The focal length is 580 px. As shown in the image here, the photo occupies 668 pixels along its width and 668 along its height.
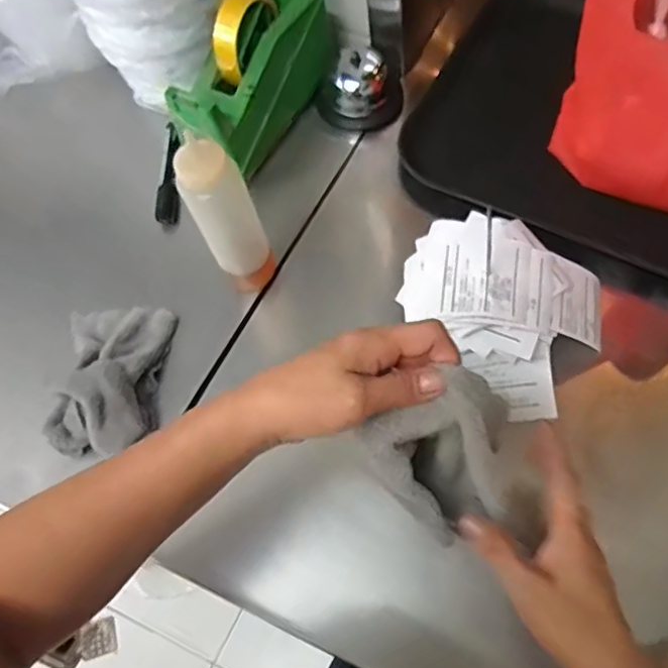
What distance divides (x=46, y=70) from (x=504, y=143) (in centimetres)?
54.7

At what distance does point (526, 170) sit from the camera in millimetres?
620

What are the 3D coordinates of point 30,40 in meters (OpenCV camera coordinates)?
(-0.349, -0.338, 0.762)

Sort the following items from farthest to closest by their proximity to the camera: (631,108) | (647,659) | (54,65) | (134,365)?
(54,65) → (134,365) → (631,108) → (647,659)

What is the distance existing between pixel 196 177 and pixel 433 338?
245 millimetres

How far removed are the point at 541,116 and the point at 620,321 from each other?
0.250 metres

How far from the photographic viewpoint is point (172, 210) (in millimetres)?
640

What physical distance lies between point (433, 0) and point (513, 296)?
450mm

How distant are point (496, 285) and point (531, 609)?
0.271m

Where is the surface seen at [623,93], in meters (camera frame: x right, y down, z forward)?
(0.232, -0.191, 0.462)

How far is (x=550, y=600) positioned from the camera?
322 millimetres

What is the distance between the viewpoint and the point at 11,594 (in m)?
0.319

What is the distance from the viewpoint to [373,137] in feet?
2.206

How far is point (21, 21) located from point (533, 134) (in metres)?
0.587

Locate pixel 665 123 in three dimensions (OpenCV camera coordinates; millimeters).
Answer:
(274, -173, 471)

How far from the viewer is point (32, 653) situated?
0.342 metres

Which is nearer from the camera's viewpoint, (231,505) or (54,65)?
(231,505)

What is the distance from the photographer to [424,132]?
634mm

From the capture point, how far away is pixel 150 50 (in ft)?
2.106

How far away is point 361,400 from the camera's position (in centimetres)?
33.2

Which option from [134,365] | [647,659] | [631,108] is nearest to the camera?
[647,659]

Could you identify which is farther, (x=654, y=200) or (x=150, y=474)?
(x=654, y=200)

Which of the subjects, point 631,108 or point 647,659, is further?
point 631,108
